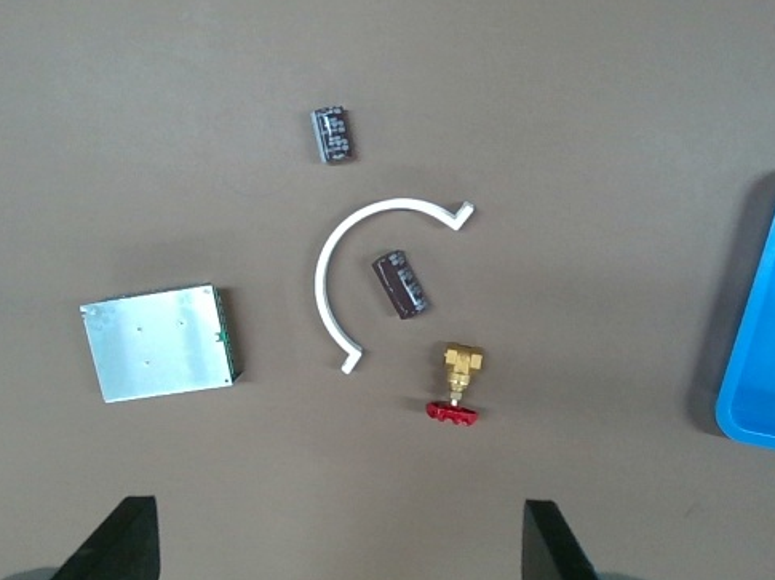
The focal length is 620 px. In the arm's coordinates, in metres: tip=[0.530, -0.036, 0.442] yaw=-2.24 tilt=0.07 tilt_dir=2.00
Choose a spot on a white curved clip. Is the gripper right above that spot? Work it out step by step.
White curved clip: pixel (454, 219)
Going straight down, the gripper lands at: (383, 294)
Error right in the image ≈ 0.068 m
Error up in the image ≈ 0.073 m
Image right, in the arm's axes = (cos(yaw), sin(yaw)) = (cos(-2.24), sin(-2.24)) = (-0.620, -0.784)
Image up, in the arm's axes = (-sin(yaw), cos(yaw)) = (0.784, -0.620)
Move = error right × image right + error up × image up = 0.068 × (-0.620, -0.784) + 0.073 × (0.784, -0.620) = (0.015, -0.099) m
Target = tip + move = (0.530, -0.036) + (0.015, -0.099) = (0.545, -0.135) m
Length of the move = √(0.015² + (-0.099)²) = 0.100 m
Lined up (within 0.02 m)? 0.100 ≥ 0.02, so no
